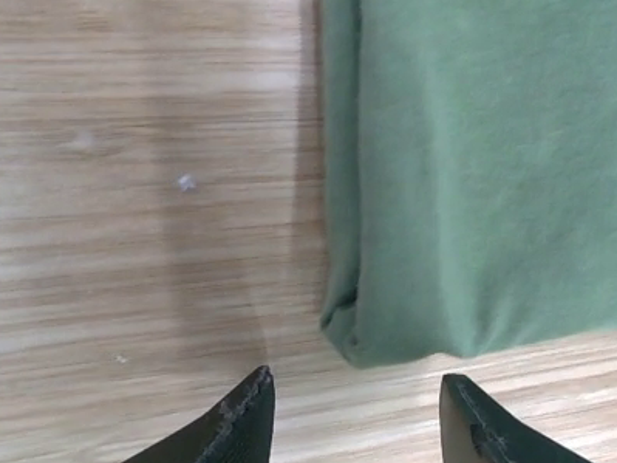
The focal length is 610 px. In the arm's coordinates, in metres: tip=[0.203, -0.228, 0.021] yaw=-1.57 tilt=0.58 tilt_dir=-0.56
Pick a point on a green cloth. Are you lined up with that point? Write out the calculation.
Green cloth: at (591, 132)
Going straight down, the gripper lands at: (350, 370)
Error right in the image ≈ 0.065 m
Error up in the image ≈ 0.057 m
Image right, in the arm's axes = (cos(yaw), sin(yaw)) = (cos(-1.57), sin(-1.57)) = (0.001, -1.000)
Image up, in the arm's axes = (-sin(yaw), cos(yaw)) = (1.000, 0.001)
Move = error right × image right + error up × image up = 0.065 × (0.001, -1.000) + 0.057 × (1.000, 0.001) = (0.057, -0.065) m
Target = tip + move = (0.203, -0.228) + (0.057, -0.065) = (0.260, -0.293) m
Distance to move = √(0.057² + (-0.065)²) = 0.086 m
Lined up (within 0.02 m)? 0.086 ≥ 0.02, so no
